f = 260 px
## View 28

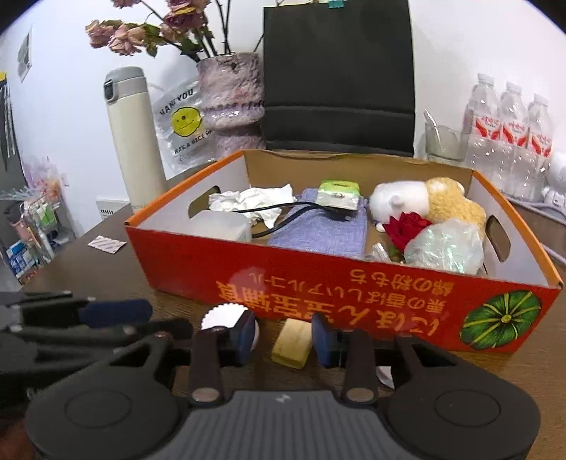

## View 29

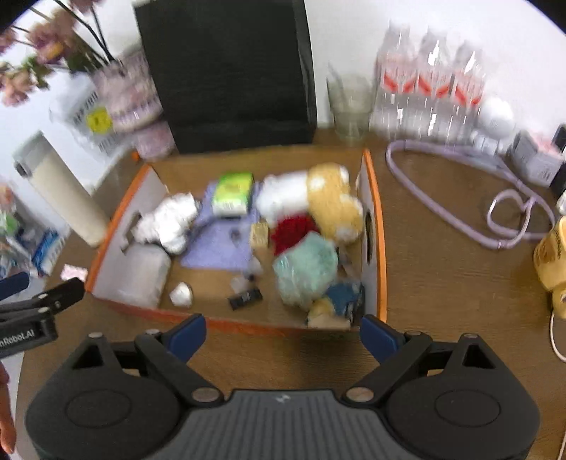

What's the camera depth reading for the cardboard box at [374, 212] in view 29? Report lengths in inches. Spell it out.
ten inches
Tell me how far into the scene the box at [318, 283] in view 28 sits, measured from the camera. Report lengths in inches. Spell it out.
six inches
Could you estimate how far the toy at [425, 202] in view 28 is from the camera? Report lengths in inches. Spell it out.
ten inches
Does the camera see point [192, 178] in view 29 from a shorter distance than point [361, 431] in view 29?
no
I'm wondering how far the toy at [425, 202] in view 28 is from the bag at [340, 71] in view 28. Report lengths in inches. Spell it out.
ten inches
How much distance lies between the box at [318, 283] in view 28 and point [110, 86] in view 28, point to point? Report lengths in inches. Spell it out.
thirteen inches
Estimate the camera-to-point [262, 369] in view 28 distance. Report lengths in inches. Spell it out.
six inches
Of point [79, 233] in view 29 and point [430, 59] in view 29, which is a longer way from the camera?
point [79, 233] in view 29
